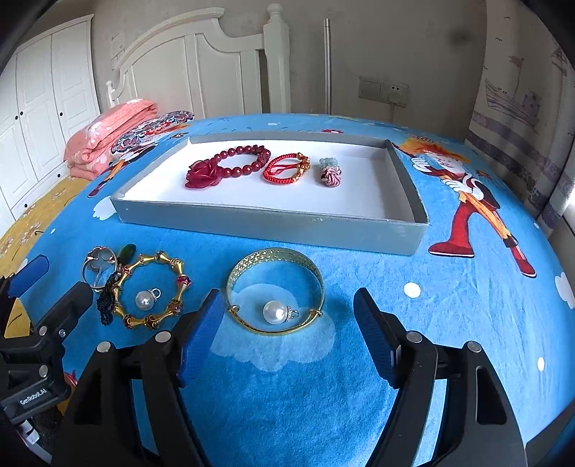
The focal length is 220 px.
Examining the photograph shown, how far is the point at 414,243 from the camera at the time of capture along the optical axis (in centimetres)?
13.9

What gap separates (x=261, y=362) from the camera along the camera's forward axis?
0.104m

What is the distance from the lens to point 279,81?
0.667 meters

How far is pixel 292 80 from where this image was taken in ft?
2.295

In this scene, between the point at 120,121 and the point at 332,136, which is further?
the point at 120,121

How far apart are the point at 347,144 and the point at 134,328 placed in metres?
0.294

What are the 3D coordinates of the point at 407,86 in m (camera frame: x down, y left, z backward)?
(-0.520, -0.407, -0.551)

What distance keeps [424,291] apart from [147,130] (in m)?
0.884

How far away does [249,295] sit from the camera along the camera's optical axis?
0.442 ft

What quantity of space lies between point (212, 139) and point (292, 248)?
9.14 inches

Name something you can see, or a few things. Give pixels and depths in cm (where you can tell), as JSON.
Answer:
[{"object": "pearl", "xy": [274, 312], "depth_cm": 11.6}, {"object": "gold bangle", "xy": [276, 280]}, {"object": "grey tray", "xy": [273, 224], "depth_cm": 15.3}, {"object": "red cord bracelet", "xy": [287, 169]}, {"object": "gold segmented bracelet", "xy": [180, 291]}, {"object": "small charm", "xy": [331, 172], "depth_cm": 21.1}]

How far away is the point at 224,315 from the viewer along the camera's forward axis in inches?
4.91

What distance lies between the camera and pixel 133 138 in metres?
0.598

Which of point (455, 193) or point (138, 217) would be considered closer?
point (138, 217)

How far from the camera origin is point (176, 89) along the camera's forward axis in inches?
33.47

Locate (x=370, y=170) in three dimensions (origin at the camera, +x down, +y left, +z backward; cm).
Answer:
(-7.9, -9.6, -24.0)

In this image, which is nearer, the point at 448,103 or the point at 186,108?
the point at 448,103

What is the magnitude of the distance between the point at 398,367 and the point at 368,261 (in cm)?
9.5
